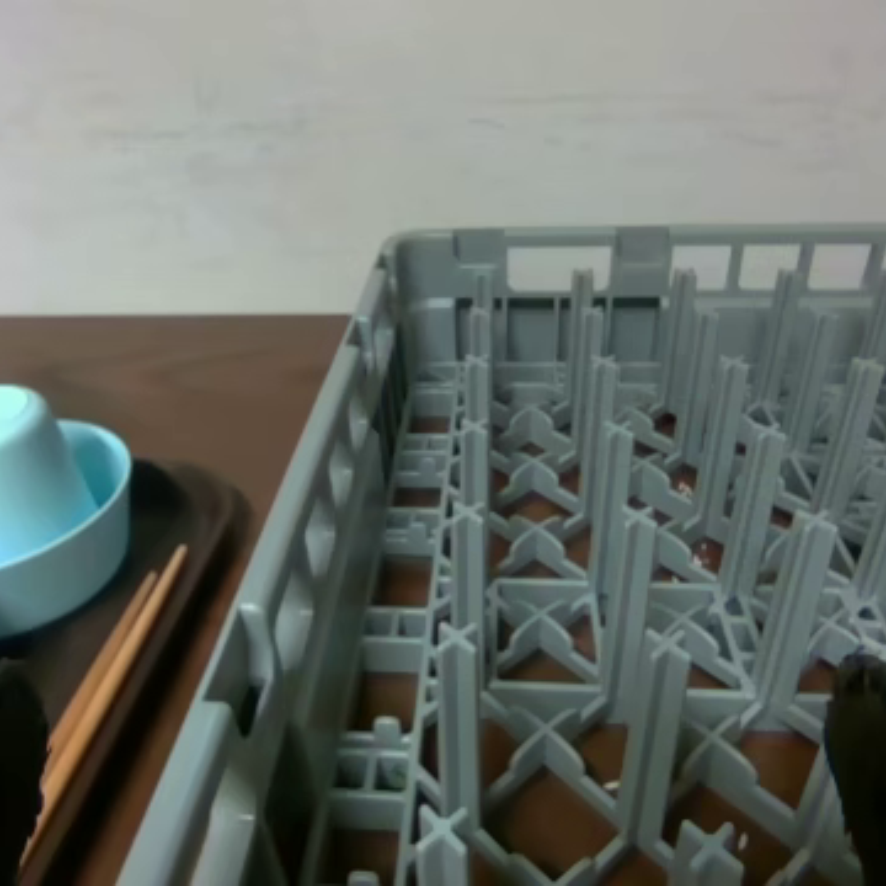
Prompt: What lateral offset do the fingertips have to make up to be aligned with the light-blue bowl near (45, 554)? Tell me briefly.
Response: 15.1 cm to the left, more or less.

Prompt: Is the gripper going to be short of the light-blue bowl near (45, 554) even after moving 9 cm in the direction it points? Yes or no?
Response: yes

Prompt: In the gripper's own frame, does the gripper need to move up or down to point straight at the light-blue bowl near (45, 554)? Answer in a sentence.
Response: It's down in the gripper's frame.

